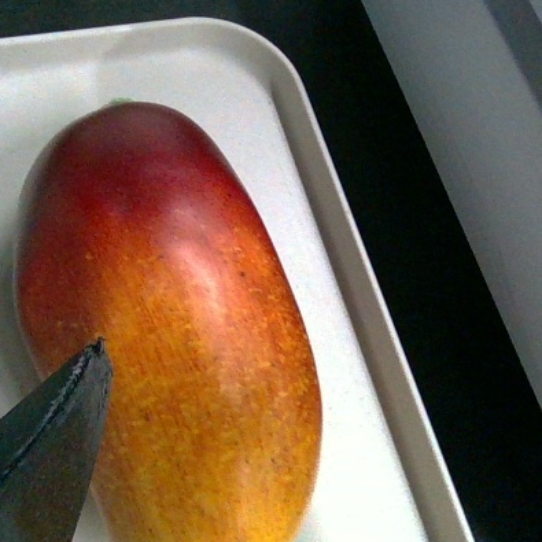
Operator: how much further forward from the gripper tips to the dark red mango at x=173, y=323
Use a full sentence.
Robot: The approach depth from the fingertips to the dark red mango at x=173, y=323 is about 9 mm.
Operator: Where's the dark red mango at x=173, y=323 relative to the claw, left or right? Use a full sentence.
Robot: To bring the tool in line with the dark red mango at x=173, y=323, nudge it left.
